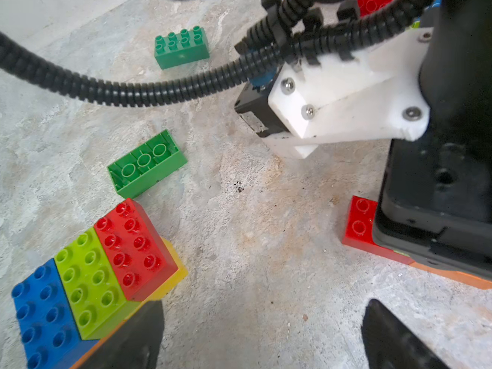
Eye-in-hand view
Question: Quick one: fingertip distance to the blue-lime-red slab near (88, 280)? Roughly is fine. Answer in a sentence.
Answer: I'd put it at 14 centimeters.

